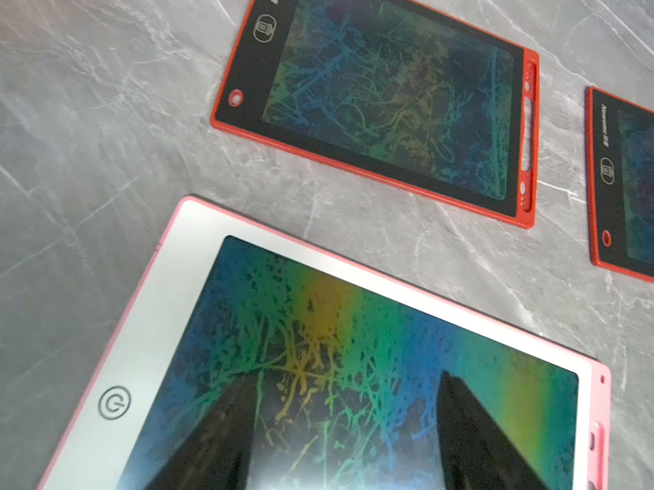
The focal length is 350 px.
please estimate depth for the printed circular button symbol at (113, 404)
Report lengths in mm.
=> Approx. 157 mm.
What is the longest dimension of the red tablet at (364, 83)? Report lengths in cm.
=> Approx. 23 cm.
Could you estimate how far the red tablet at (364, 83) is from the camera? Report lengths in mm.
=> Approx. 237 mm.
